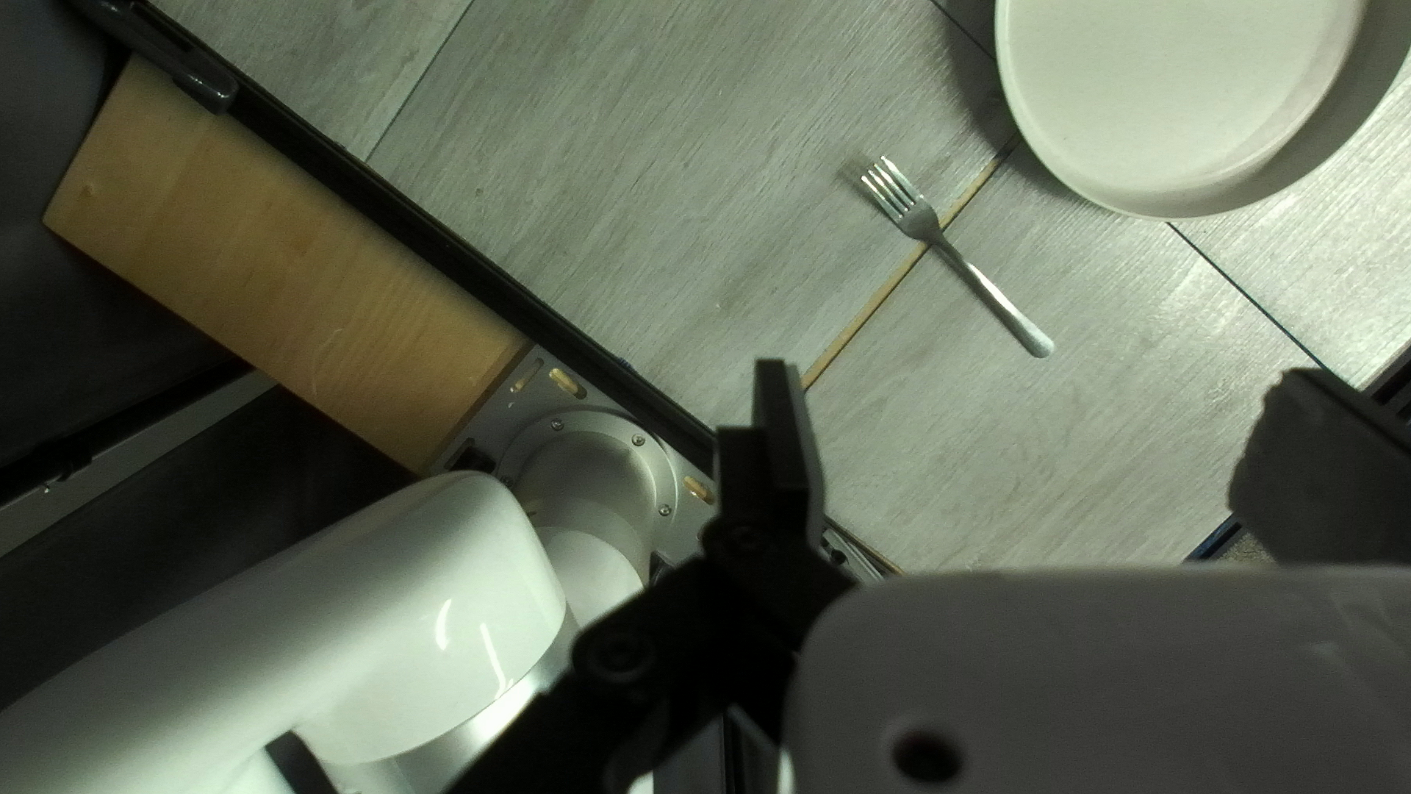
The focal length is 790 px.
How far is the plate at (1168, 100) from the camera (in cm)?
47.3
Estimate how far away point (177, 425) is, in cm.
71.0
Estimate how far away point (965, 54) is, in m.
0.487
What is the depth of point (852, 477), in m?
0.566
